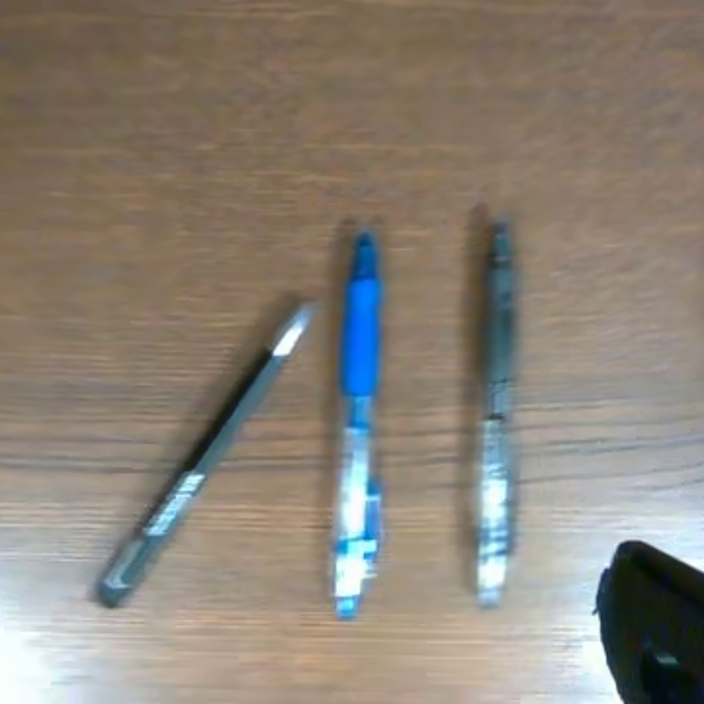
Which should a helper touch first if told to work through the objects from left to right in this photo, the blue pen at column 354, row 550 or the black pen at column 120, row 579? The black pen.
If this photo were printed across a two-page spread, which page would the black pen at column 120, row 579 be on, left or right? Left.
